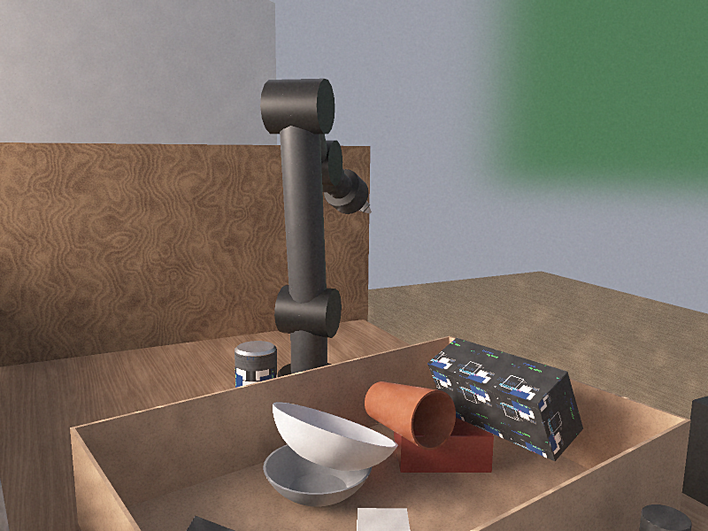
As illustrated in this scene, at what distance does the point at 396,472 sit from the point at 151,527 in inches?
12.47

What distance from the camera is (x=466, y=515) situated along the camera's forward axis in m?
0.74

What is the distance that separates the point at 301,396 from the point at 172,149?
670mm

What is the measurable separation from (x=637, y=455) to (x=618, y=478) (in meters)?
0.04

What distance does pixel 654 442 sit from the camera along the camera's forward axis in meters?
0.68

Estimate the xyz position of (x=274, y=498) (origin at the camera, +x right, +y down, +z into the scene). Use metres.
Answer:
(-0.099, 0.290, 0.767)

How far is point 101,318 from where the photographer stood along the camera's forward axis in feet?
4.22

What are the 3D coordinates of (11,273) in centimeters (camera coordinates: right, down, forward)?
(-66.4, 1.6, 119.6)

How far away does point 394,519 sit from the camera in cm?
63.9

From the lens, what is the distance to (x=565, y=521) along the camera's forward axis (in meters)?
0.60

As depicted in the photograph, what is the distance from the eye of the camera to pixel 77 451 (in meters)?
0.68

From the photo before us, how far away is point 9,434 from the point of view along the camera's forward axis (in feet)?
3.06

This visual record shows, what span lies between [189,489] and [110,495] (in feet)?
0.75

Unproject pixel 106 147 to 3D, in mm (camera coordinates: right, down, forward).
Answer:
(-495, -236, 1232)

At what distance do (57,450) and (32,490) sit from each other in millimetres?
108

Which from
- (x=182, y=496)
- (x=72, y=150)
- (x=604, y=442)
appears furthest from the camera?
(x=72, y=150)

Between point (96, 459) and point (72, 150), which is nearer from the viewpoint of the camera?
point (96, 459)

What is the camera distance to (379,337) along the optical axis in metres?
1.43

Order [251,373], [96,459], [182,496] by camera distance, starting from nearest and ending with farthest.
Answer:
[96,459], [182,496], [251,373]

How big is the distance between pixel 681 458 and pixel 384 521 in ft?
1.23

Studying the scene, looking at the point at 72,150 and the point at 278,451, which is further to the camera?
the point at 72,150

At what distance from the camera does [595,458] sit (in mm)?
837
